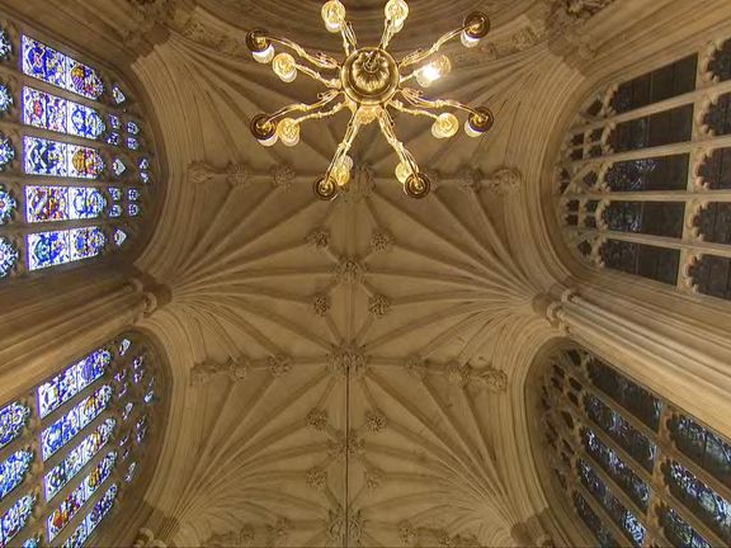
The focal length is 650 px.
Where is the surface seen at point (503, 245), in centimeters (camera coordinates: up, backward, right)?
(57, -1324, 277)

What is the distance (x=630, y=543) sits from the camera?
397 inches

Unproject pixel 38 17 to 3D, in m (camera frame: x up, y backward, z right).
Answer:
(3.48, -8.73, -4.43)

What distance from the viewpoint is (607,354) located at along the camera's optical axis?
952 cm

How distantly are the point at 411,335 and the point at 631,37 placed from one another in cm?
775

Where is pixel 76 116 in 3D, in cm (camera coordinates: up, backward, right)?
(249, -1018, -455)

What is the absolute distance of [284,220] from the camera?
14.0 m

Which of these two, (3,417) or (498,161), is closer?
(3,417)

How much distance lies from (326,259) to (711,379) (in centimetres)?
879

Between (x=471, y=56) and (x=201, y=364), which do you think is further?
(x=201, y=364)

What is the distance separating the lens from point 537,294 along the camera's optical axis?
12153mm

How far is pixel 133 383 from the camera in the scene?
486 inches

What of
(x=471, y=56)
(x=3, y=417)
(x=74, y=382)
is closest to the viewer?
(x=3, y=417)

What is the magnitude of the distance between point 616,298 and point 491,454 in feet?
18.6

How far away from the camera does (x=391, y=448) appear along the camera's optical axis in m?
15.4

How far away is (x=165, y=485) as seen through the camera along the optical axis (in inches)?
516

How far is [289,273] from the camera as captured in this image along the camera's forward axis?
14.3m

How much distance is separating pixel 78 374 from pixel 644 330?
328 inches

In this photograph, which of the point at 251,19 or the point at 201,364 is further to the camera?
the point at 201,364

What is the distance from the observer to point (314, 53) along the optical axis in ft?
39.7

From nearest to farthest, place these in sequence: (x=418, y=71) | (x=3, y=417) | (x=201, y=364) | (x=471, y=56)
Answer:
(x=418, y=71)
(x=3, y=417)
(x=471, y=56)
(x=201, y=364)

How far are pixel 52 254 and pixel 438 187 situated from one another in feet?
25.1

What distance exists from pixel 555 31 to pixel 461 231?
179 inches
